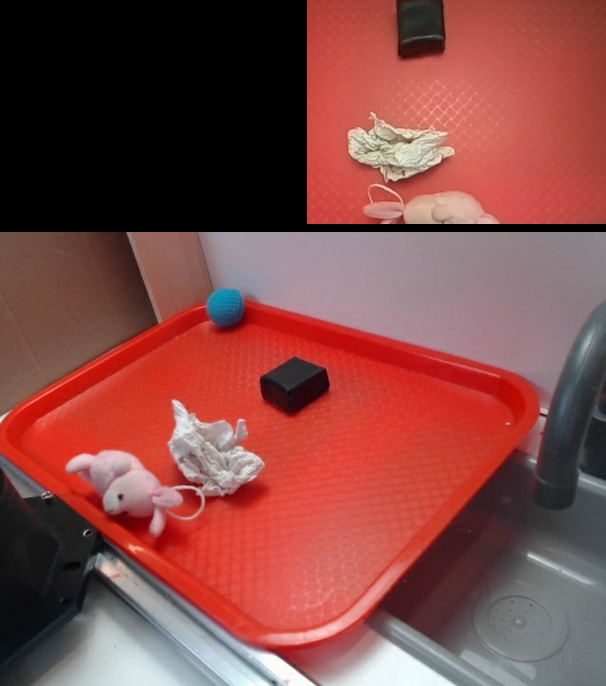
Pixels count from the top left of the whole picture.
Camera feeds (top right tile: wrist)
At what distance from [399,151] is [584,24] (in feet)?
0.704

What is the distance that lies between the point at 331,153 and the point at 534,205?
18.6cm

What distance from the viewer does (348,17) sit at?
31.7 centimetres

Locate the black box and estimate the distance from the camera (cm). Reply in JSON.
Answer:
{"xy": [422, 25], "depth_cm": 30.1}

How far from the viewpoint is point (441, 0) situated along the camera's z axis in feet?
1.022

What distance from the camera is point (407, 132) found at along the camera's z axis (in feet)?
0.910

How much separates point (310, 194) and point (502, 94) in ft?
0.639

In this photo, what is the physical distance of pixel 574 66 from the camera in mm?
321

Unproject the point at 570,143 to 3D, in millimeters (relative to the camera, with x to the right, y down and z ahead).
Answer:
(104, 28, 303)

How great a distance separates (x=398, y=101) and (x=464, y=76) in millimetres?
64

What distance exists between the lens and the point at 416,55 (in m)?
0.311

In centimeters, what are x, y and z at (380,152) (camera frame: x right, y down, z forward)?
(-6.5, 3.4, 27.5)

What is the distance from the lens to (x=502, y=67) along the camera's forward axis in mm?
315

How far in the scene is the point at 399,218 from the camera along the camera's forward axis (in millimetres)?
264

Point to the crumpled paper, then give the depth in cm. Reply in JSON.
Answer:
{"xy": [397, 147], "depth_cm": 27.4}

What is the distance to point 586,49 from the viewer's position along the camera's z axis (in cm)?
32.7
